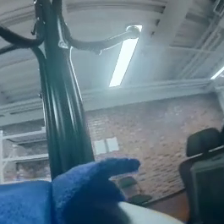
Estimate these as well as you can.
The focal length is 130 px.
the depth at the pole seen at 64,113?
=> The pole seen at 64,113 sits about 4.8 inches away.
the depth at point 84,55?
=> Point 84,55 sits about 88.7 inches away.
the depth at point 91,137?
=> Point 91,137 sits about 112.0 inches away.
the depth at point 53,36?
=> Point 53,36 sits about 6.2 inches away.
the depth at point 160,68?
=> Point 160,68 sits about 136.4 inches away.
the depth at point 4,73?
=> Point 4,73 sits about 69.4 inches away.
